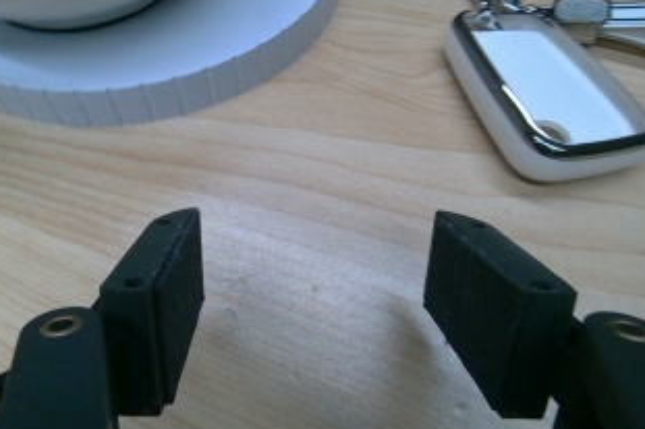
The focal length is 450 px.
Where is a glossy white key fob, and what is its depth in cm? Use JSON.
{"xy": [569, 125], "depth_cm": 12.5}
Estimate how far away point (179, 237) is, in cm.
8.3
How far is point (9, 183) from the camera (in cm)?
13.8
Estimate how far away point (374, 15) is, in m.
0.174
